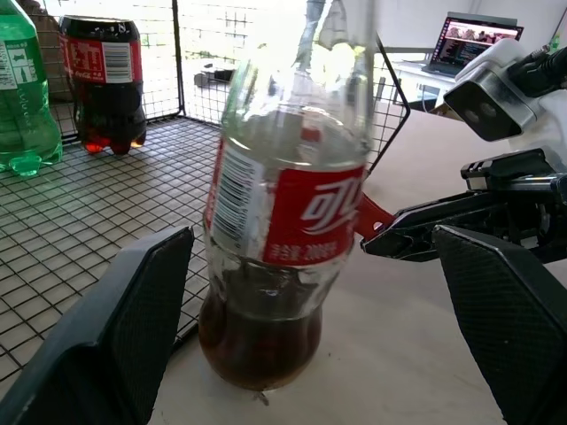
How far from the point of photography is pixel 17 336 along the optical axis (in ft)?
0.544

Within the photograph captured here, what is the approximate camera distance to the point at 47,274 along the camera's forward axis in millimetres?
200

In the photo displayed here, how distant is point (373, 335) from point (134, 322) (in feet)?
0.506

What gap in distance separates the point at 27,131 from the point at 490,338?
1.064ft

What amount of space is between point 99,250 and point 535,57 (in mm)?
268

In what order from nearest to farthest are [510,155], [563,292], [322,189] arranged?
1. [563,292]
2. [322,189]
3. [510,155]

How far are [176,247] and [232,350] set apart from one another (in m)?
0.082

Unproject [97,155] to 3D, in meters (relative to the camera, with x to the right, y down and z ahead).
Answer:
(-0.180, -0.054, 0.339)

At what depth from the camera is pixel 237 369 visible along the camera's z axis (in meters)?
0.153

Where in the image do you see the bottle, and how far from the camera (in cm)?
(284, 203), 11.5 cm

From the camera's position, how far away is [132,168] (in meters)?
0.324

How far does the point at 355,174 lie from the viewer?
0.387 feet

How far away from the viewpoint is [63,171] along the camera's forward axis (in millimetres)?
301

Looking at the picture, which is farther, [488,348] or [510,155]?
[510,155]

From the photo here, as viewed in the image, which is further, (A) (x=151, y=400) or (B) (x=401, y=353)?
(B) (x=401, y=353)

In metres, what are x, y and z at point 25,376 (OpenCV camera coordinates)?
(-0.038, 0.025, 0.051)

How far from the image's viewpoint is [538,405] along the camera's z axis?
0.062 m

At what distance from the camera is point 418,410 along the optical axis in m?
0.157
